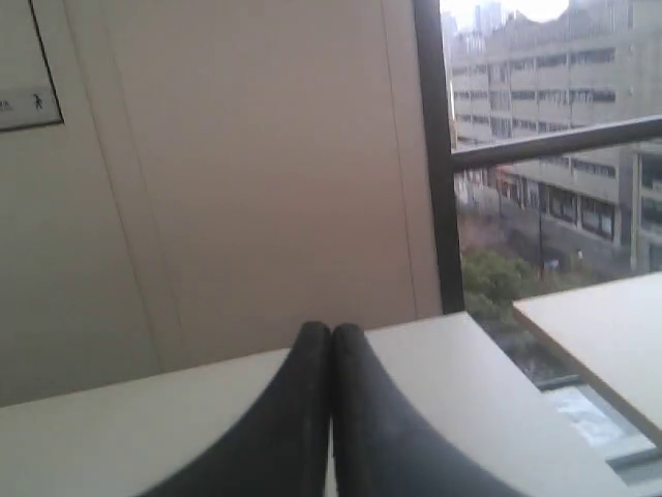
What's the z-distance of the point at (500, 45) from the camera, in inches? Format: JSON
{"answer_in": 40.1}
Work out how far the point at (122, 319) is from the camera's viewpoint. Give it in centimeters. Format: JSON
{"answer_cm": 86.7}
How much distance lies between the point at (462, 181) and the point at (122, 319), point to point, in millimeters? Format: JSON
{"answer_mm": 720}
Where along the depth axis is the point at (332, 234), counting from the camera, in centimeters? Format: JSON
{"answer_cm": 89.1}
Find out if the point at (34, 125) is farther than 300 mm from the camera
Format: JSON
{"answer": true}
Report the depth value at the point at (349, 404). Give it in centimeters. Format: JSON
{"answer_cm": 8.2}
